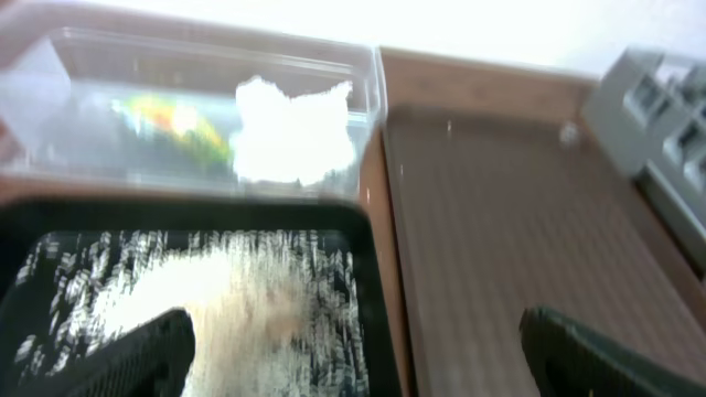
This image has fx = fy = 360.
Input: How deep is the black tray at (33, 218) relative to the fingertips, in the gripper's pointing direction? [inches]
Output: 6.2 inches
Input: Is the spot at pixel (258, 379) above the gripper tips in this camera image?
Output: No
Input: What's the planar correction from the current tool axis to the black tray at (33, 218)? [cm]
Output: Left by 23.9 centimeters, down by 5.7 centimeters
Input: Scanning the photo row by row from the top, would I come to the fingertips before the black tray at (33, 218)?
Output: No
